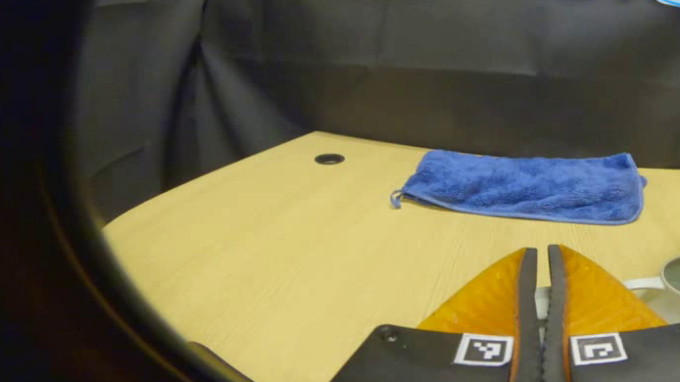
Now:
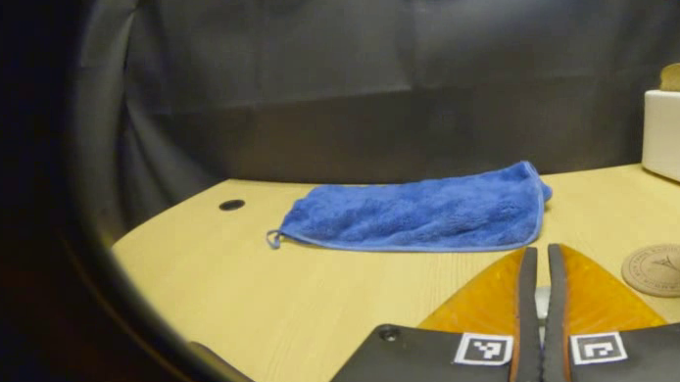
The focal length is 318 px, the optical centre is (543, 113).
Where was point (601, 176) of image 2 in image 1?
[679, 176]
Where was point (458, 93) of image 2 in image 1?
[575, 86]
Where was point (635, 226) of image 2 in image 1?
out of view
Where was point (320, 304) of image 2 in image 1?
[462, 260]
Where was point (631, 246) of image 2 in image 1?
out of view
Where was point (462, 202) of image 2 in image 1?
[581, 180]
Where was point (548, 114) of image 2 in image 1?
[646, 115]
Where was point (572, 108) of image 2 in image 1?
[667, 113]
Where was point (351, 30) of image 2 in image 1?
[484, 13]
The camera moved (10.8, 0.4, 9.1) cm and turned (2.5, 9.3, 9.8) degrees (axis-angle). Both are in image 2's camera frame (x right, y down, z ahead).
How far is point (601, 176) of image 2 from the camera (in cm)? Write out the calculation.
Match in image 1: (679, 176)
Lens distortion: too large to triangulate
Estimated depth ≈ 61.6 cm
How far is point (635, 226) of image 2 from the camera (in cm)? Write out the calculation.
Match in image 1: out of view, so can't triangulate
Estimated depth ≈ 38.4 cm
